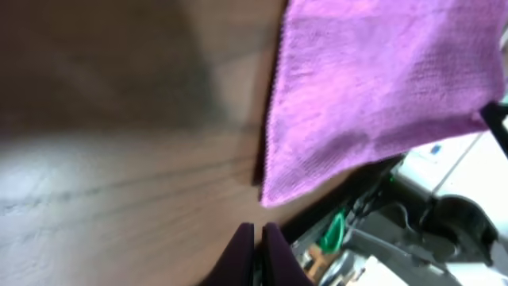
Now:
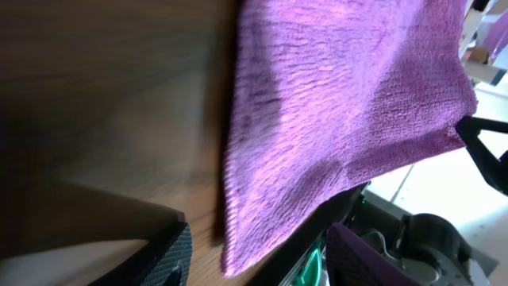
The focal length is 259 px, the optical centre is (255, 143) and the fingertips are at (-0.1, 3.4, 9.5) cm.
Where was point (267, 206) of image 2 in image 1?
[296, 159]
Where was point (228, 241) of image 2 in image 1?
[264, 178]
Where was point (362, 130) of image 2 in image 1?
[392, 109]
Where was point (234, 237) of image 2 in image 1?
[269, 176]
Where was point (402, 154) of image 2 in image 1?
[427, 133]
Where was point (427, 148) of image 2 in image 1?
[451, 129]
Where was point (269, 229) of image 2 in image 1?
[296, 177]
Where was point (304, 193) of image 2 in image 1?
[329, 155]
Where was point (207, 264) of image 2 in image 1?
[248, 198]
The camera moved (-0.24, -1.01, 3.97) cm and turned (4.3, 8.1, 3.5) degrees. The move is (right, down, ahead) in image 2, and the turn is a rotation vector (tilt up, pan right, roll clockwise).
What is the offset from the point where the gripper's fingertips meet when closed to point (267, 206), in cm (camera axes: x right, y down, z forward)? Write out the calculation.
Match in image 1: (296, 159)
Lens distortion: small
Corrected for the turn = (296, 159) rotated by (-4.3, -8.1, -3.5) degrees = (261, 177)
Shift in y = 177 - 206 = -29 px
Pixels from centre = 177 - 143 = 34 px
Depth = (focal length * move down - pixels from centre * move ahead) / shift = (259 * (-1.01) - 34 * 3.97) / (-29) = (-261.59 - 134.98) / (-29) = -396.57 / (-29) = 13.7 cm
Right of the camera = (x - centre x) * depth / focal length = (267 - 255) * 13.7 / 259 = 0.6 cm
Down from the camera = (y - centre y) * depth / focal length = (206 - 143) * 13.7 / 259 = 3.3 cm
From the fingertips = (right, down, depth) - fingertips = (0.6, 3.3, 13.7) - (-0.1, 3.4, 9.5) = (0.7, -0.1, 4.2) cm
Between the fingers? no
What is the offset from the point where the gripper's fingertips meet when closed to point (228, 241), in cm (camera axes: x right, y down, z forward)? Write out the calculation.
Match in image 1: (264, 178)
Lens distortion: small
Corrected for the turn = (264, 178) rotated by (-4.3, -8.1, -3.5) degrees = (230, 199)
Shift in y = 199 - 241 = -42 px
Pixels from centre = 199 - 143 = 56 px
Depth = (focal length * move down - pixels from centre * move ahead) / shift = (259 * (-1.01) - 56 * 3.97) / (-42) = (-261.59 - 222.32) / (-42) = -483.91 / (-42) = 11.5 cm
Right of the camera = (x - centre x) * depth / focal length = (228 - 255) * 11.5 / 259 = -1.2 cm
Down from the camera = (y - centre y) * depth / focal length = (241 - 143) * 11.5 / 259 = 4.4 cm
From the fingertips = (right, down, depth) - fingertips = (-1.2, 4.4, 11.5) - (-0.1, 3.4, 9.5) = (-1.1, 1.0, 2.0) cm
Between the fingers? maybe
